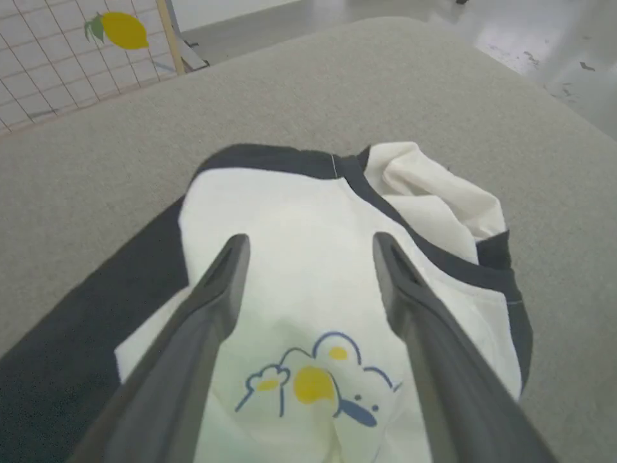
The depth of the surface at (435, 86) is 36.9 centimetres.
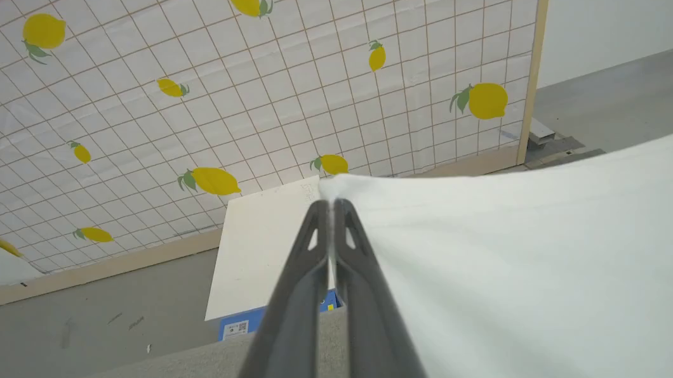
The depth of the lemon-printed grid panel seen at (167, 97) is 51.7 centimetres.
